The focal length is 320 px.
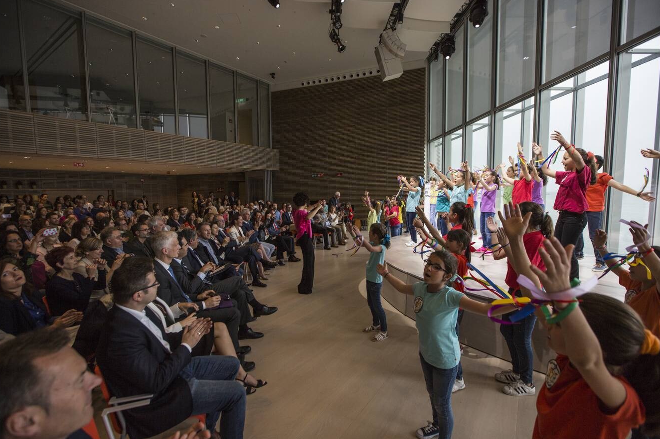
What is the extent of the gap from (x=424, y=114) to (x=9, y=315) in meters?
13.7

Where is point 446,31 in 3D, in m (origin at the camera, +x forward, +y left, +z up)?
(8.72, -3.21, 5.16)

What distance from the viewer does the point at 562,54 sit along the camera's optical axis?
5.00 metres

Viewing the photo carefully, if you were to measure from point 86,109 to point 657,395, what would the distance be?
1226 centimetres

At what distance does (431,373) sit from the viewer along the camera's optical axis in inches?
82.1

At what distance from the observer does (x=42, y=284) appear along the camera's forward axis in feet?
11.6

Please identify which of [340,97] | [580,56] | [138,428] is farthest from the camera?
[340,97]

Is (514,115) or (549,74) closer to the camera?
(549,74)

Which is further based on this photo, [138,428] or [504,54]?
[504,54]

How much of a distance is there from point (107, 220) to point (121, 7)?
703cm

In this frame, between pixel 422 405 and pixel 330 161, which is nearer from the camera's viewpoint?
pixel 422 405

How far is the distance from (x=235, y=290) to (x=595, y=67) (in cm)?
573

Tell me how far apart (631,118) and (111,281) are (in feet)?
18.8

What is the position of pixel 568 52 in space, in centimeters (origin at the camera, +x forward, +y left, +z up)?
(486, -365, 256)

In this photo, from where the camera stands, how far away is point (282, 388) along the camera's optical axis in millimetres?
2766

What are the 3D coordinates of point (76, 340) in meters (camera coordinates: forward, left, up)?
(2.24, 1.80, -0.86)

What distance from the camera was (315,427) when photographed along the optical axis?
2288 millimetres

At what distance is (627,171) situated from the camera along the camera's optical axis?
407 centimetres

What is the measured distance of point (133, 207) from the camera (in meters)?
12.7

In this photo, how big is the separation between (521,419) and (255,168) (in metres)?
14.8

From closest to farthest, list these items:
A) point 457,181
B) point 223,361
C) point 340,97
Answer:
point 223,361, point 457,181, point 340,97

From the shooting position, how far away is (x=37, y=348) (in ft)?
3.11

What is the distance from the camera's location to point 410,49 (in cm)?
1017
